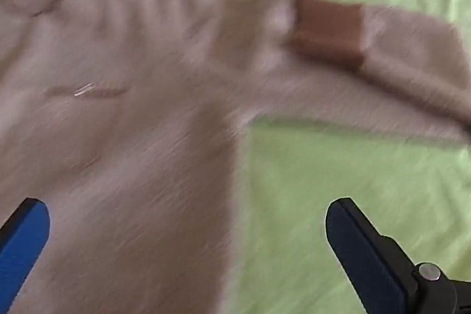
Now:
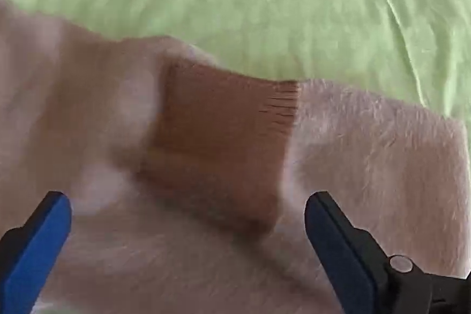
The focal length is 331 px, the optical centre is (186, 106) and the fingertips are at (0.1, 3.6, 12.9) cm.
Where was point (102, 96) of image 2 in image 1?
[258, 18]
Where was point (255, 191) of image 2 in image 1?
[353, 49]
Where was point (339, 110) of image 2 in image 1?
[386, 16]
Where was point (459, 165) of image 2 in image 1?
[459, 42]
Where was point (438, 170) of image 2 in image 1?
[447, 44]
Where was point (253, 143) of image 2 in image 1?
[346, 32]
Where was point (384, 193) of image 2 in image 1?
[419, 53]
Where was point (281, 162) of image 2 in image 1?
[361, 39]
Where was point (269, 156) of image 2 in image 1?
[355, 37]
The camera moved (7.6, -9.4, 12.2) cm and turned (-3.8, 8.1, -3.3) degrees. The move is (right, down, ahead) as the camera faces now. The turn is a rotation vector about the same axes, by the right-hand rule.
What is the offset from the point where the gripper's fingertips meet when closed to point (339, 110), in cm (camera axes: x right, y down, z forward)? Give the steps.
Match in image 1: (386, 16)
Lens distortion: too large to triangulate
Estimated depth ≈ 16.2 cm
Right of the camera ≈ 8.1 cm
Down from the camera ≈ 0.2 cm
From the fingertips = (right, down, depth) − fingertips = (8.1, 0.2, 16.2) − (0.1, 3.6, 12.9) = (8.0, -3.4, 3.3) cm
Is that point where the fingertips would close? no
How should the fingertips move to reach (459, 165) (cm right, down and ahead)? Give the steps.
Match in image 1: (459, 42)
Lens distortion: too large to triangulate
Estimated depth ≈ 13.7 cm
Right of the camera ≈ 15.4 cm
Down from the camera ≈ 3.3 cm
From the fingertips = (right, down, depth) − fingertips = (15.4, 3.3, 13.7) − (0.1, 3.6, 12.9) = (15.3, -0.3, 0.8) cm
Is that point where the fingertips would close? no
